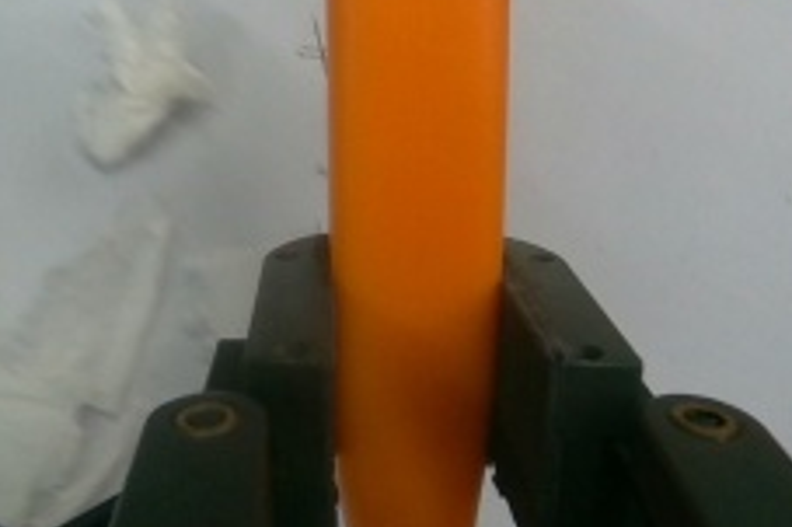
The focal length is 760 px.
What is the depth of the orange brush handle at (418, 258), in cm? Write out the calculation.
True span ≈ 2.0 cm
Opposite edges: (333, 258), (500, 258)
Span in the image = 500 − 333 = 167 px
Distance from the camera = focal length × true span ÷ span in the image = 760 × 2.0 ÷ 167 = 9.1 cm
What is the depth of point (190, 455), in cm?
6.6
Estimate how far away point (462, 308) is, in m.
0.092
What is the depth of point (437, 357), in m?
0.092
